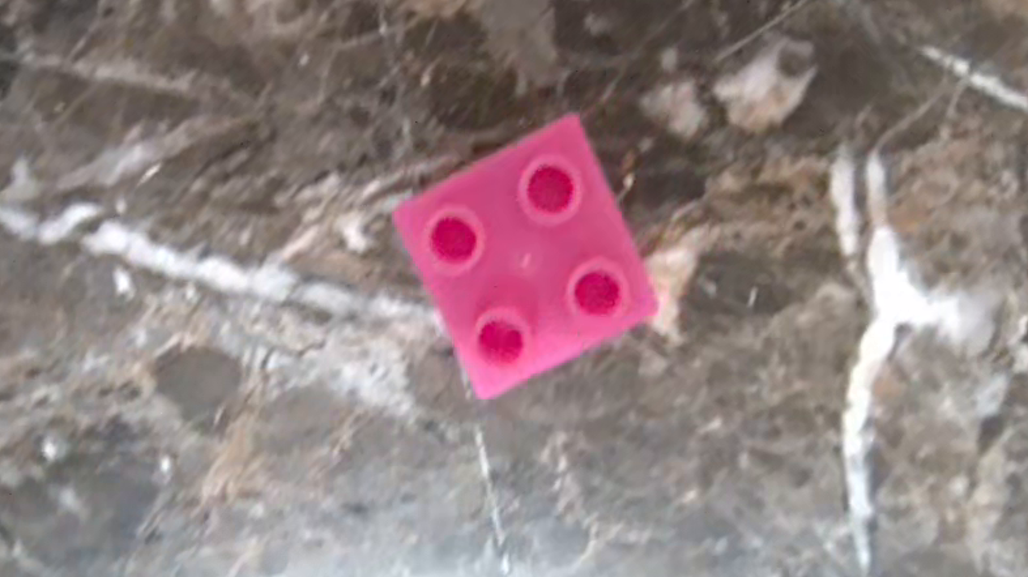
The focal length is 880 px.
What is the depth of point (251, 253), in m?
0.157
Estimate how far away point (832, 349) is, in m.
0.154
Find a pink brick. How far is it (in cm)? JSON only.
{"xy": [525, 259], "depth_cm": 13.5}
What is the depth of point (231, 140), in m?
0.155
